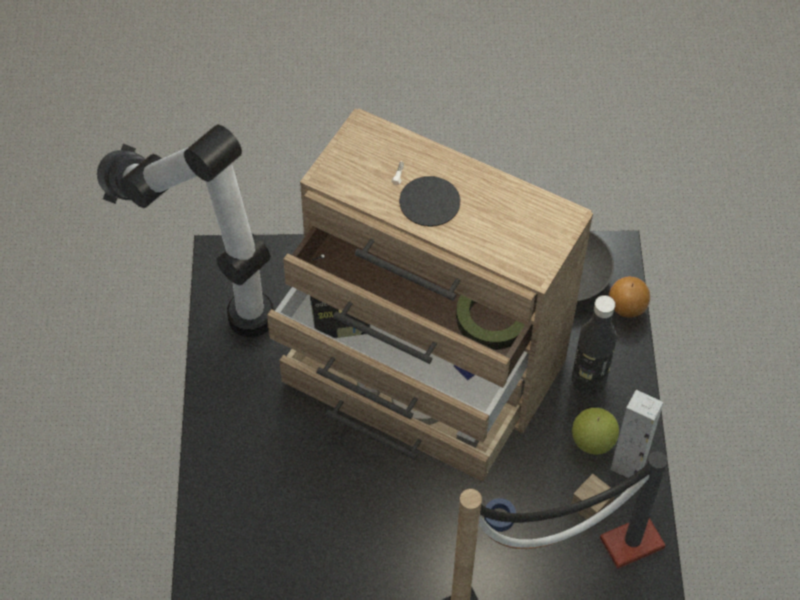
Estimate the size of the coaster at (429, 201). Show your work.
Physical size: about 9.0 cm
Opposite edges: (399, 201), (460, 201)
Size in the image = 460 - 399 = 61 px
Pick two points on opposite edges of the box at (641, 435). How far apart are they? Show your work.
Physical size: about 5.0 cm
Opposite edges: (621, 430), (652, 439)
Size in the image = sqrt((652 - 621)^2 + (439 - 430)^2) = 32 px
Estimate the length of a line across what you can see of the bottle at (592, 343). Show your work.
Physical size: about 5.9 cm
Opposite edges: (578, 341), (614, 348)
Size in the image = sqrt((614 - 578)^2 + (348 - 341)^2) = 37 px
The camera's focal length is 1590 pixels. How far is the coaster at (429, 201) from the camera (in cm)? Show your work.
Distance from the camera = focal length * physical size / size in the image = 1590 * 9.0 / 61 = 234.6 cm
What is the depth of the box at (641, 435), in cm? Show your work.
Distance from the camera = focal length * physical size / size in the image = 1590 * 5.0 / 32 = 248.4 cm
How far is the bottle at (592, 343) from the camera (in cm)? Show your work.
Distance from the camera = focal length * physical size / size in the image = 1590 * 5.9 / 37 = 253.5 cm
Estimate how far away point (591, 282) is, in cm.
278.5
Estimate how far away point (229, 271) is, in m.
2.579
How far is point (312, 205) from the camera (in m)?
2.394
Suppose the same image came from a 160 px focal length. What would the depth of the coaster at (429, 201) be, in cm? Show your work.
Distance from the camera = focal length * physical size / size in the image = 160 * 9.0 / 61 = 23.6 cm
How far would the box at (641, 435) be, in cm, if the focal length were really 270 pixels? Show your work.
Distance from the camera = focal length * physical size / size in the image = 270 * 5.0 / 32 = 42.2 cm
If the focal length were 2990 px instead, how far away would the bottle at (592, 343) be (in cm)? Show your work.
Distance from the camera = focal length * physical size / size in the image = 2990 * 5.9 / 37 = 476.8 cm
